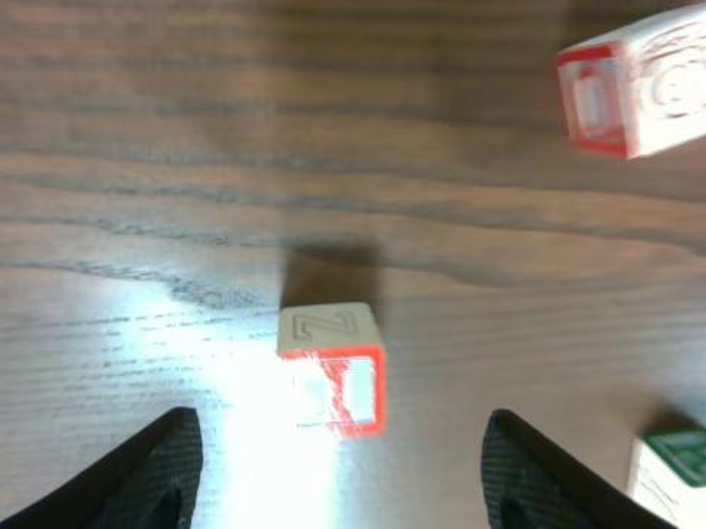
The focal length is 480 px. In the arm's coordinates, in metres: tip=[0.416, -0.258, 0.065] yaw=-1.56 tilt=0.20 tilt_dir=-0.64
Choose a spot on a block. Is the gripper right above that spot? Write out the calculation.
Block: at (697, 484)
Going straight down, the gripper lands at: (315, 339)
Offset right in the image ≈ 0.133 m
Offset up in the image ≈ -0.060 m
Image right, in the arm's axes = (cos(yaw), sin(yaw)) = (cos(-1.56), sin(-1.56)) = (0.011, -1.000)
Image up, in the arm's axes = (-sin(yaw), cos(yaw)) = (1.000, 0.011)
Move = offset right * image right + offset up * image up = 0.133 * (0.011, -1.000) + (-0.060) * (1.000, 0.011) = (-0.059, -0.134) m
Target = tip + move = (0.416, -0.258) + (-0.059, -0.134) = (0.357, -0.392) m
Distance to move = sqrt((-0.059)^2 + (-0.134)^2) = 0.146 m
Lined up (within 0.02 m)? 0.146 >= 0.02, so no
